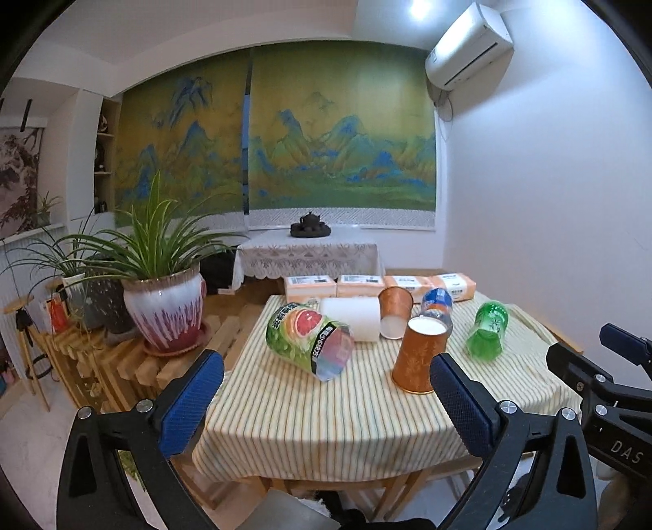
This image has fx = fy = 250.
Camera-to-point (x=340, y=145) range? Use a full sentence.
Seen from the camera, point (x=340, y=145) lies at a depth of 169.9cm.
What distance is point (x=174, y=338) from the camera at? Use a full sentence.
Point (x=174, y=338) appears at a camera distance of 36.7cm.
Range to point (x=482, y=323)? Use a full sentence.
In this image, the depth of point (x=482, y=323) is roughly 34.5cm.
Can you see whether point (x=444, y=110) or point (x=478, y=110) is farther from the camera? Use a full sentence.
Of the pair point (x=444, y=110) and point (x=478, y=110), the one farther out is point (x=444, y=110).
